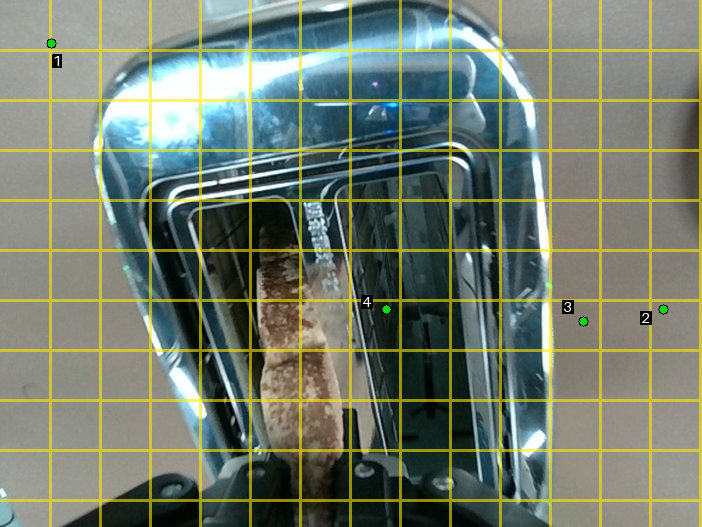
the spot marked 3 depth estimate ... 36.3 cm
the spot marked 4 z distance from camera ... 27.1 cm
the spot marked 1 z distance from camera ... 31.8 cm
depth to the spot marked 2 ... 35.2 cm
